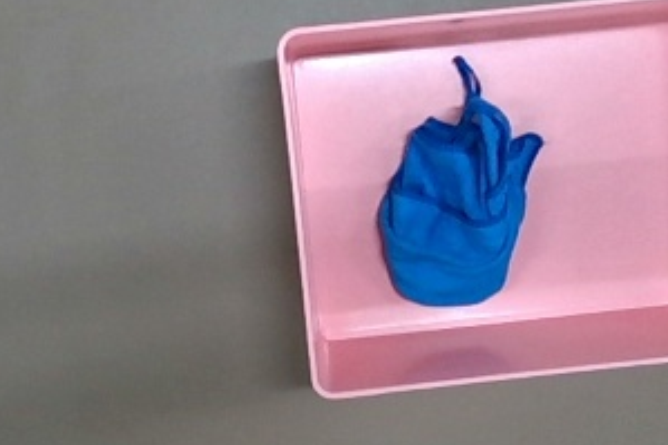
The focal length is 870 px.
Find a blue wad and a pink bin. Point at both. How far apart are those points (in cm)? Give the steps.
Blue wad: at (456, 211), depth ~ 62.6 cm
Pink bin: at (535, 356), depth ~ 59.9 cm
Gap in the image plane ~ 11.2 cm
Depth gap = 62.6 - 59.9 = 2.7 cm
Straight-line distance = sqrt(gap in the image plane**2 + depth gap**2) = sqrt(11.2**2 + 2.7**2) = 11.5 cm
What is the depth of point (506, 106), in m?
0.64
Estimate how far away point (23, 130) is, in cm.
64.0
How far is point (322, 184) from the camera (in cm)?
64.7
